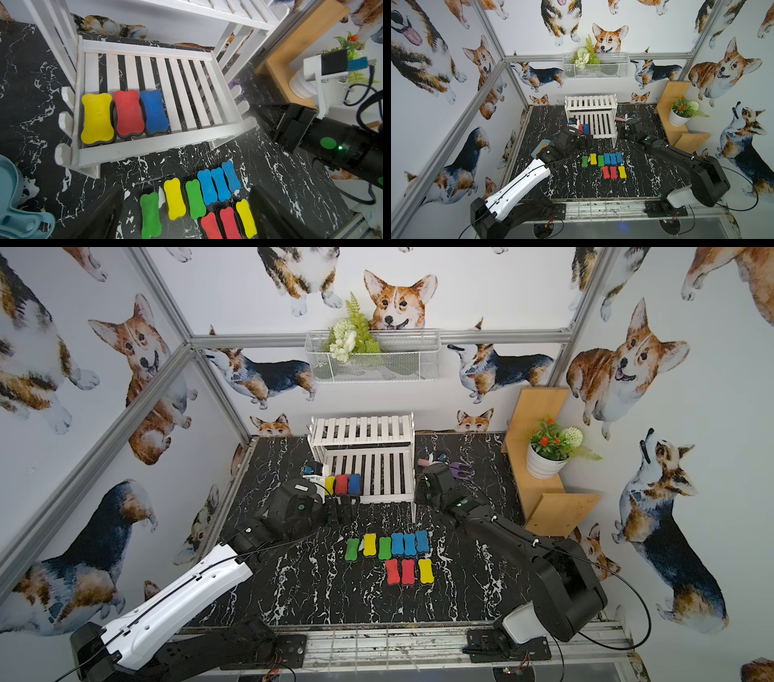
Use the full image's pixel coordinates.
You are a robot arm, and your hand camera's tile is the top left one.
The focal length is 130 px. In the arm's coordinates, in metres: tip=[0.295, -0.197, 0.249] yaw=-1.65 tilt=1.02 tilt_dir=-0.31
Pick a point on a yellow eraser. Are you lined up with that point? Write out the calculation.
Yellow eraser: at (97, 118)
Going straight down, the gripper lands at: (150, 195)
Offset right in the image ~ -0.093 m
Offset up in the image ~ 0.081 m
Image right, in the arm's axes = (cos(yaw), sin(yaw)) = (cos(-1.65), sin(-1.65)) = (-0.079, -0.997)
Image up, in the arm's axes = (-sin(yaw), cos(yaw)) = (0.997, -0.079)
Move = offset right * image right + offset up * image up = -0.093 * (-0.079, -0.997) + 0.081 * (0.997, -0.079) = (0.088, 0.086) m
Goal = tip + move = (0.295, -0.197) + (0.088, 0.086) = (0.383, -0.111) m
Length of the move = sqrt(0.088**2 + 0.086**2) = 0.123 m
Lined up (within 0.02 m)? 0.123 >= 0.02, so no
